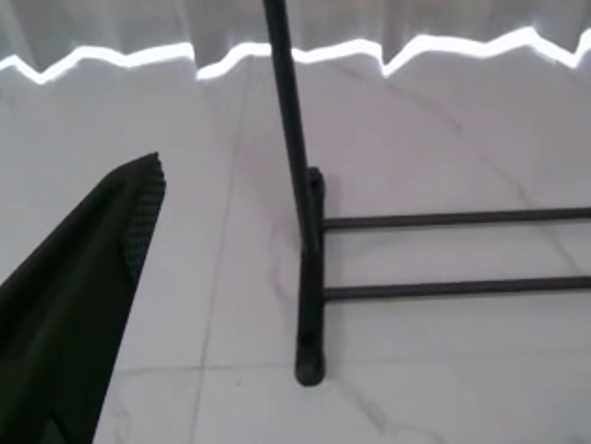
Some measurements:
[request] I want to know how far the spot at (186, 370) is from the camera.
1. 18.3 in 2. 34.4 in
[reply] 2. 34.4 in
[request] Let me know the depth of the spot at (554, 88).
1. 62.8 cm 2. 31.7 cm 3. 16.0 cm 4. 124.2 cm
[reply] 4. 124.2 cm
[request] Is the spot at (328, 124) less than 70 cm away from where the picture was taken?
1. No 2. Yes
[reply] 1. No
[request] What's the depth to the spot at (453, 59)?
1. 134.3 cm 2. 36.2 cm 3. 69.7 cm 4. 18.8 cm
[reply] 1. 134.3 cm
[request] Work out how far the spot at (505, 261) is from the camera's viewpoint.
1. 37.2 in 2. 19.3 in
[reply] 1. 37.2 in
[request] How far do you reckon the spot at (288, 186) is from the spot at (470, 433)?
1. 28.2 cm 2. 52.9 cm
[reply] 2. 52.9 cm
